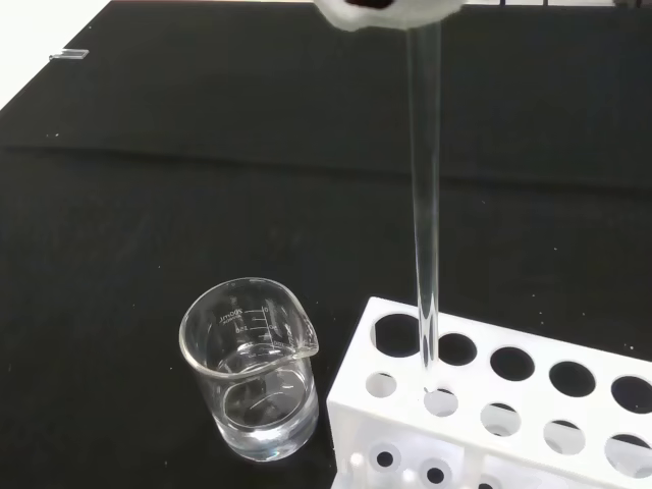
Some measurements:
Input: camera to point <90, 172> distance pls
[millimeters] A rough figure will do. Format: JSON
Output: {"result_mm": 602}
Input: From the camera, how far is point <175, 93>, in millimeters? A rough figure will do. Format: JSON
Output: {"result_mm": 691}
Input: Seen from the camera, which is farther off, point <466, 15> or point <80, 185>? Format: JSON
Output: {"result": "point <466, 15>"}
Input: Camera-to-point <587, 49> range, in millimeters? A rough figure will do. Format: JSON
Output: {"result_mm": 678}
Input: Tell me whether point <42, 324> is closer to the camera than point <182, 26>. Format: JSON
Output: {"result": true}
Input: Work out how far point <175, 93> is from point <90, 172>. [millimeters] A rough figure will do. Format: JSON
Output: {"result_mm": 145}
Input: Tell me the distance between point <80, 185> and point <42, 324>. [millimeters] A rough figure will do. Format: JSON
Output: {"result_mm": 164}
